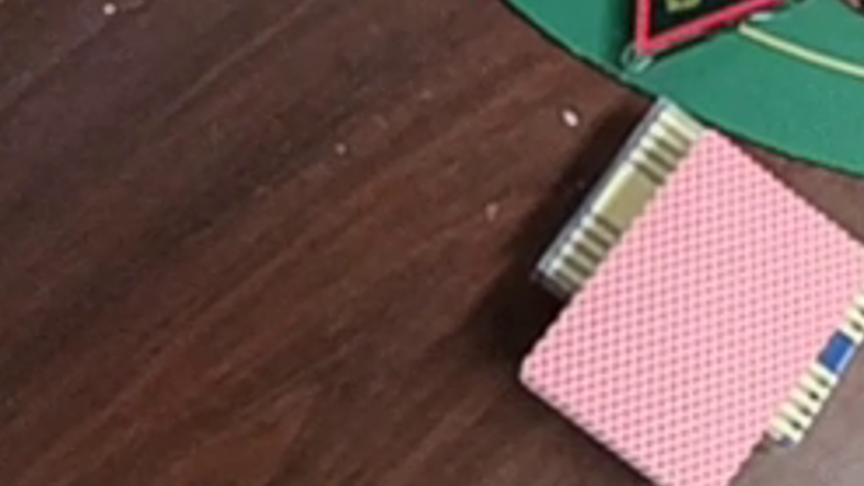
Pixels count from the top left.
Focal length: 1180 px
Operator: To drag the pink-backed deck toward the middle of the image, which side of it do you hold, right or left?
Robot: left
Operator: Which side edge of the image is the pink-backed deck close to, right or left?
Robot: right
